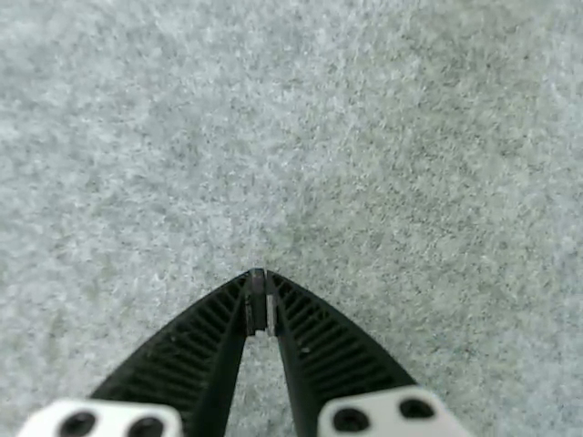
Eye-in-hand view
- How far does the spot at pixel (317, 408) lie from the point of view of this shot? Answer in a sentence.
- The distance between the camera and the spot at pixel (317, 408) comes out to 7.8 centimeters.
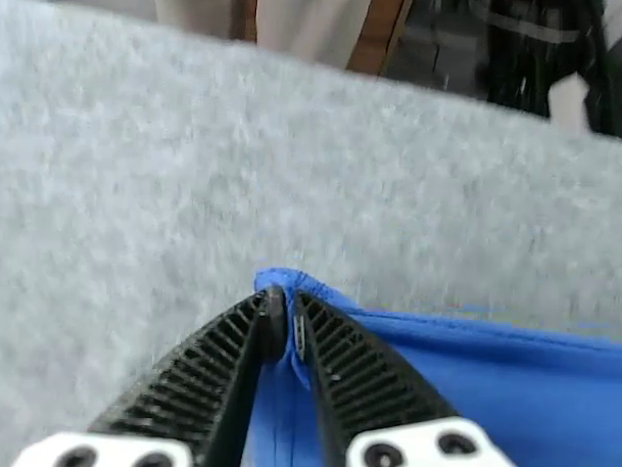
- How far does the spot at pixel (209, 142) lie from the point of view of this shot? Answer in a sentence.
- The distance between the camera and the spot at pixel (209, 142) comes out to 27.9 centimeters.
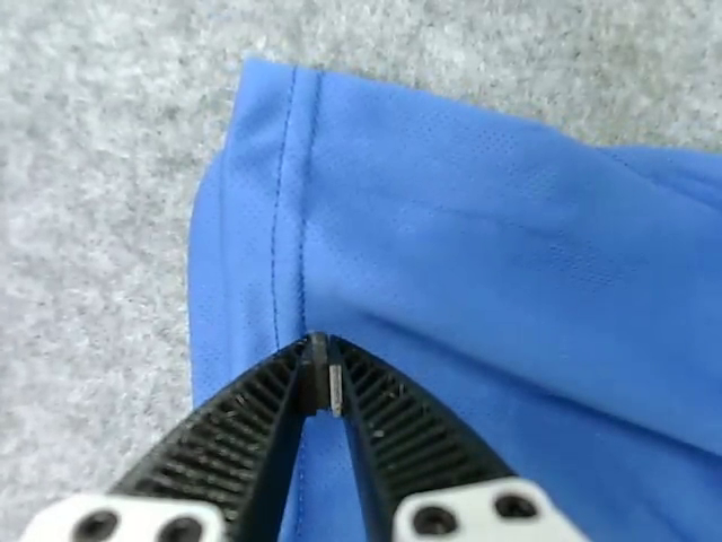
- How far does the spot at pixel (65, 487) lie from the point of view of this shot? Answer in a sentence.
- The distance between the camera and the spot at pixel (65, 487) comes out to 13.8 centimeters.
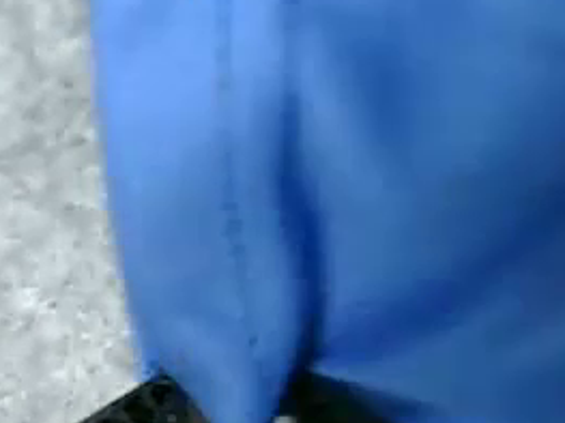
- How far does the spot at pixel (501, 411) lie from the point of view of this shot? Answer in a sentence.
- The distance between the camera and the spot at pixel (501, 411) comes out to 11.5 centimeters.
